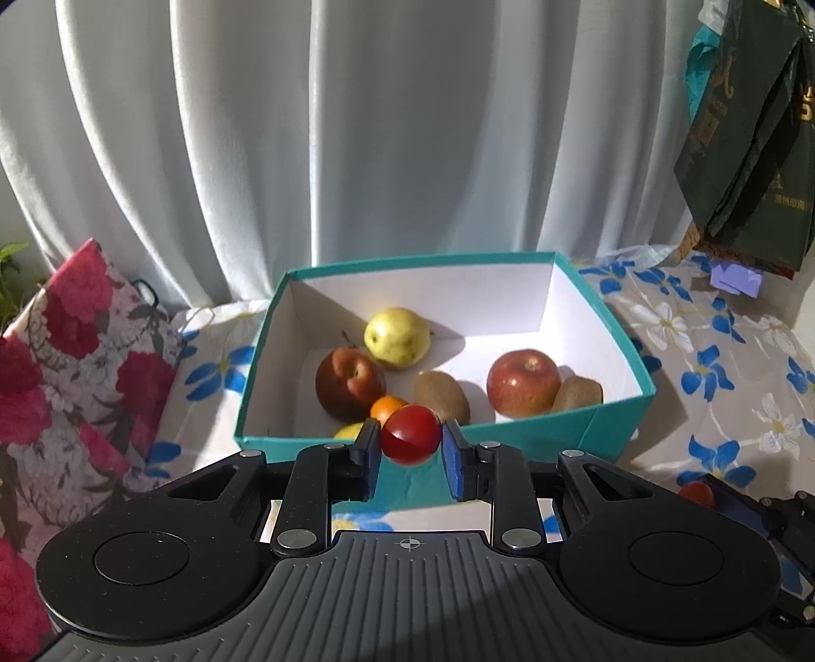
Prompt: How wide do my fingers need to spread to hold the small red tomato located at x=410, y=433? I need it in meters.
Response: about 0.021 m

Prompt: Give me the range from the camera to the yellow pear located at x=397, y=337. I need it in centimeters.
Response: about 37.1 cm

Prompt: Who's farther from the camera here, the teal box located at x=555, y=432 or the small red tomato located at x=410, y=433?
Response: the teal box

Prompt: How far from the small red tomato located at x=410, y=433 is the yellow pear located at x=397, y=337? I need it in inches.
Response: about 9.4 in

